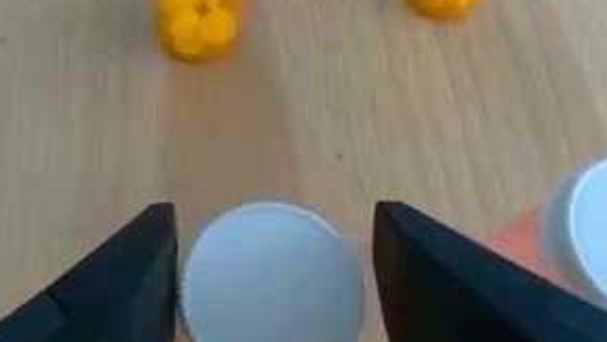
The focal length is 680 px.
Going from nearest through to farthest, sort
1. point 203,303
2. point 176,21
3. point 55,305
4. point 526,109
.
point 55,305, point 203,303, point 176,21, point 526,109

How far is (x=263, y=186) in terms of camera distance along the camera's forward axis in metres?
0.16

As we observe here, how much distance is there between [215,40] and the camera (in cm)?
16.6

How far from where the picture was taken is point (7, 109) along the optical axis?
6.25 inches

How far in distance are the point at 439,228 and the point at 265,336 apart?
0.093ft

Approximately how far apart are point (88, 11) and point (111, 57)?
1.5 cm

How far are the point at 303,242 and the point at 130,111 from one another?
0.266 feet

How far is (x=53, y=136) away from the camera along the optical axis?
6.24 inches

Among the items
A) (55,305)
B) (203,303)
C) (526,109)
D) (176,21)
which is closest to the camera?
(55,305)

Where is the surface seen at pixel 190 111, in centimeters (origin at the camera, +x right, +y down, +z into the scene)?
(-2.8, -1.5, 16.6)

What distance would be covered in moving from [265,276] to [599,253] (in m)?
0.05

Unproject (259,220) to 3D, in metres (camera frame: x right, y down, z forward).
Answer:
(-0.007, 0.007, 0.099)

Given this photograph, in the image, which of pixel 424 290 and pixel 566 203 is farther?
pixel 566 203

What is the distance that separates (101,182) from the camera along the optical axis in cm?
15.7

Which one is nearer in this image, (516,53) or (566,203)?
(566,203)

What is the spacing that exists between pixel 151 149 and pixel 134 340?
0.09 meters

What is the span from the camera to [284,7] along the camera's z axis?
7.13 inches

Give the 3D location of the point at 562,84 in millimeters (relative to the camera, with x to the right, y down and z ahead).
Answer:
(69, -24, 190)

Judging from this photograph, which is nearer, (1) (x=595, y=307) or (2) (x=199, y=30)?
(1) (x=595, y=307)

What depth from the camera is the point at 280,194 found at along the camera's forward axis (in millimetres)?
164

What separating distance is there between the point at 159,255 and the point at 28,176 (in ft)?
0.27

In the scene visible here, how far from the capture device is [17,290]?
14.6 centimetres

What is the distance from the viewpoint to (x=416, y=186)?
0.564ft
